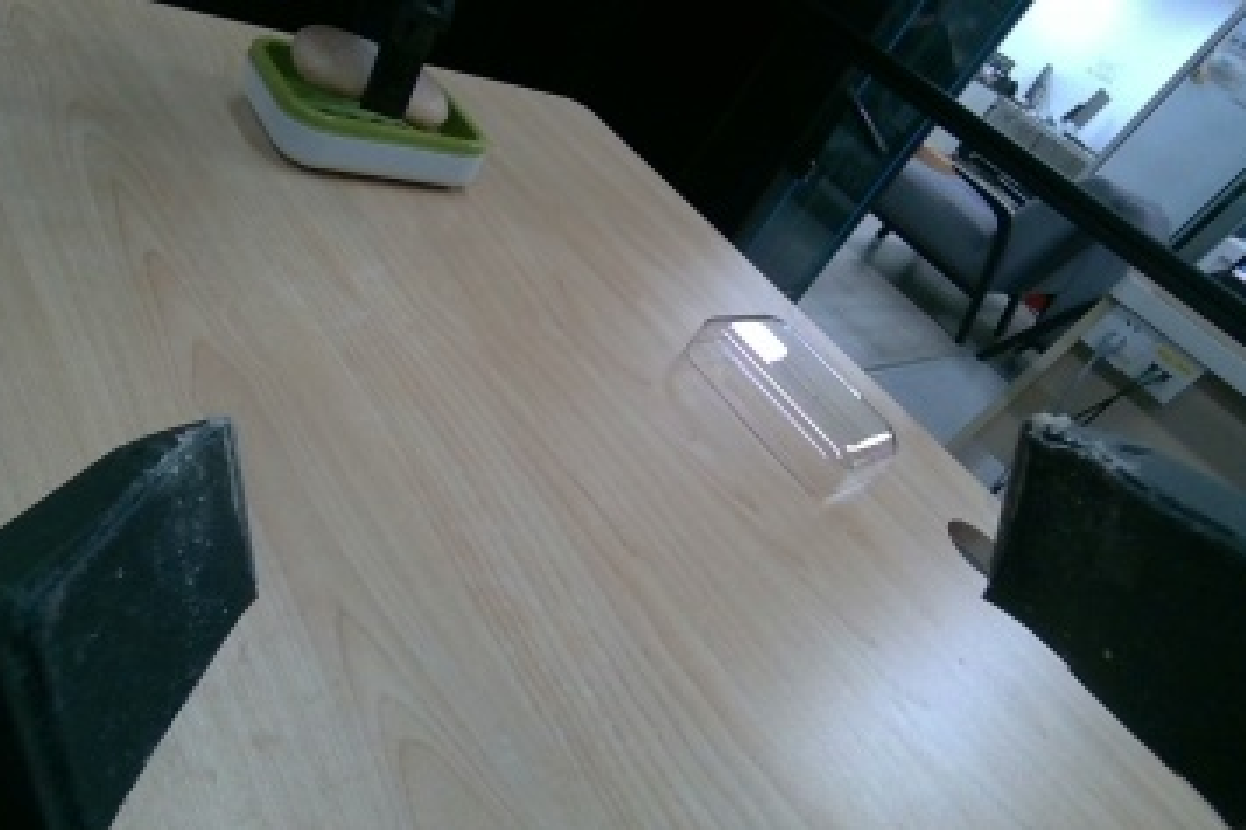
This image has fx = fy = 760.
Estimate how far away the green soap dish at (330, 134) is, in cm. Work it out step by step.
Real size: about 13.5 cm
Opposite edges: (245, 86), (477, 165)
Size in the image = sqrt((477 - 245)^2 + (165 - 86)^2) = 245 px
Depth = focal length * real size / size in the image = 760 * 13.5 / 245 = 41.9 cm
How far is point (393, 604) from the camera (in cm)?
25.0
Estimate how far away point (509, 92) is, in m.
0.682
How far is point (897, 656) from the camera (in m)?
0.346
